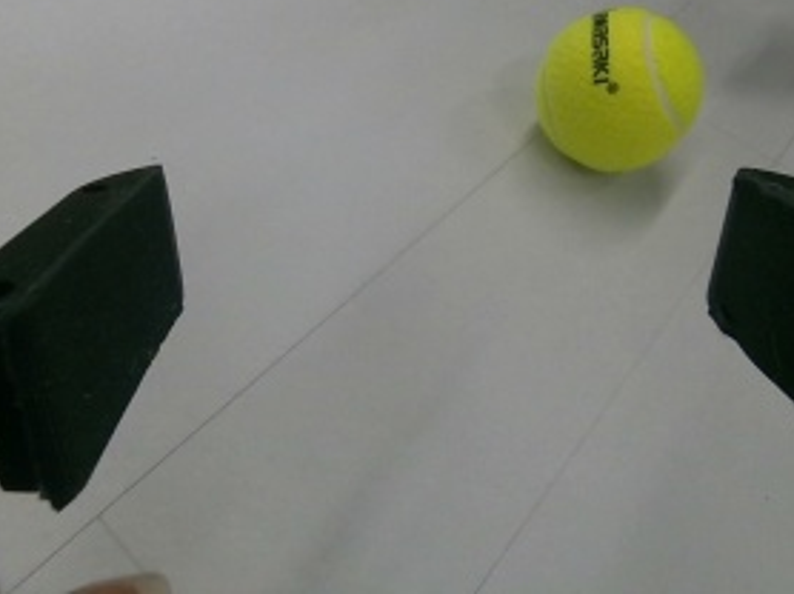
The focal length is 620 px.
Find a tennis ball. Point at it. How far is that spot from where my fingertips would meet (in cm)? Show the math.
Where the fingertips would meet: at (432, 224), depth ≈ 10.8 cm
Tennis ball: at (621, 72), depth ≈ 23.1 cm
Ahead = object depth − fingertip depth = 23.1 − 10.8 = 12.3 cm
Right of the fingertips ≈ 7.6 cm
Down from the fingertips ≈ -6.2 cm
Straight-line distance = √(ahead² + right² + down²) = √(12.3² + 7.6² + (-6.2)²) = 15.7 cm
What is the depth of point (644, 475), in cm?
19.8
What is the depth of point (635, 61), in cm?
23.0
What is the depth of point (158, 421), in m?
0.186
